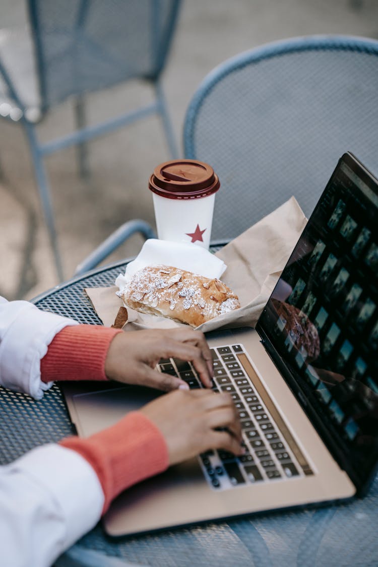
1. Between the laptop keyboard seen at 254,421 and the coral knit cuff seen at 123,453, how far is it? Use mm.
174 mm.
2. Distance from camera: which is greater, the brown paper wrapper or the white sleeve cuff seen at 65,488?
The brown paper wrapper.
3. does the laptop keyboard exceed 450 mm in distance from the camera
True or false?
True.
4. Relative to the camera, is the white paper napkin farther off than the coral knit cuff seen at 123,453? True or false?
True.
